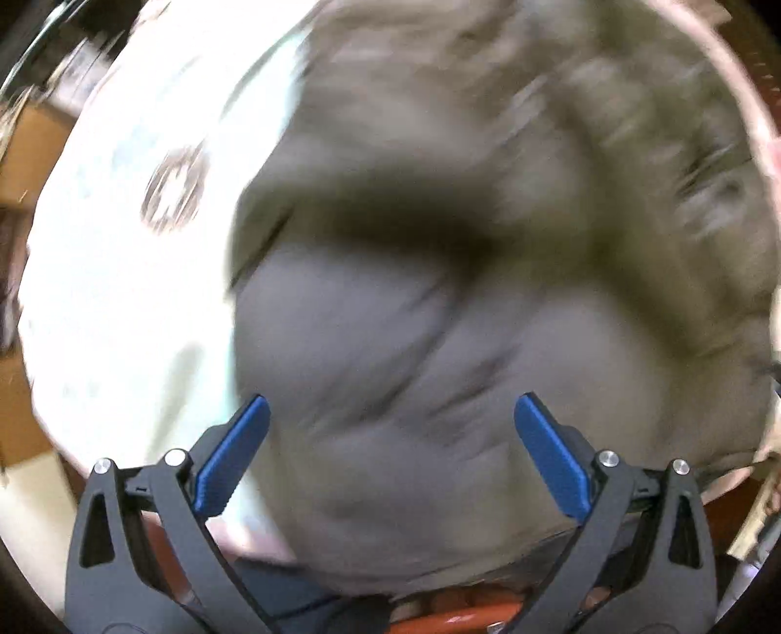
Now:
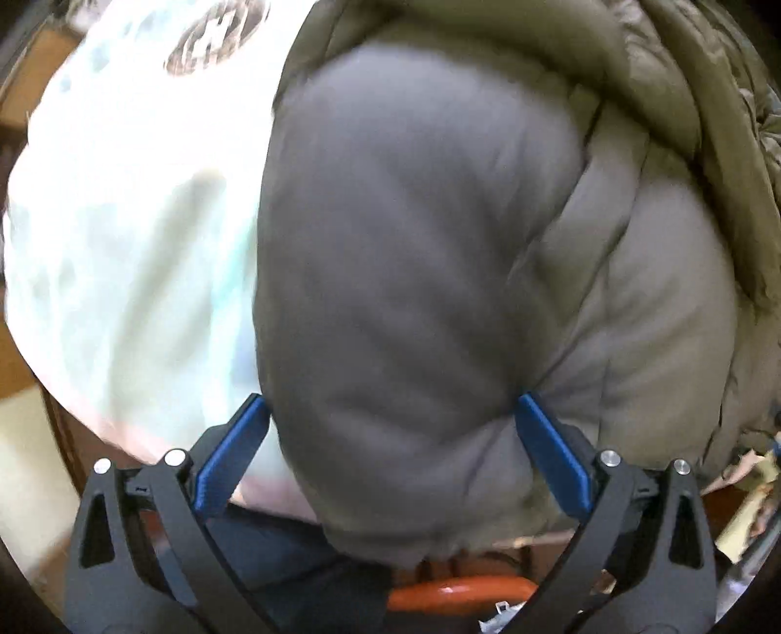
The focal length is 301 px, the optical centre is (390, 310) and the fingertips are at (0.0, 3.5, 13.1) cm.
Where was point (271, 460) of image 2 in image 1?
[260, 512]
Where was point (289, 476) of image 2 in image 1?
[274, 525]
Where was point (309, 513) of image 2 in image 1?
[292, 554]
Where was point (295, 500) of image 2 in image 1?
[281, 544]
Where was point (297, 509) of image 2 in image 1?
[284, 552]
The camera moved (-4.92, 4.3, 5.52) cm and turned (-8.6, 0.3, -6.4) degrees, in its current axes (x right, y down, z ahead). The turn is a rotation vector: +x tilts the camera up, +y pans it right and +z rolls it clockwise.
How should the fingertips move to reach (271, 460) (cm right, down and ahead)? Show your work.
In image 1: (260, 512)
Lens distortion: too large to triangulate
Estimated depth ~ 13.8 cm
Right of the camera ~ -6.4 cm
Down from the camera ~ 8.0 cm
Offset = (right, down, depth) - fingertips = (-6.4, 8.0, 13.8) - (0.0, 3.5, 13.1) = (-6.4, 4.5, 0.7) cm
Between the fingers? no
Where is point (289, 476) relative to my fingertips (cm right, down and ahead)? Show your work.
In image 1: (274, 525)
Lens distortion: too large to triangulate
Estimated depth ~ 14.0 cm
Right of the camera ~ -5.6 cm
Down from the camera ~ 9.1 cm
Offset = (right, down, depth) - fingertips = (-5.6, 9.1, 14.0) - (0.0, 3.5, 13.1) = (-5.6, 5.6, 0.9) cm
Between the fingers? no
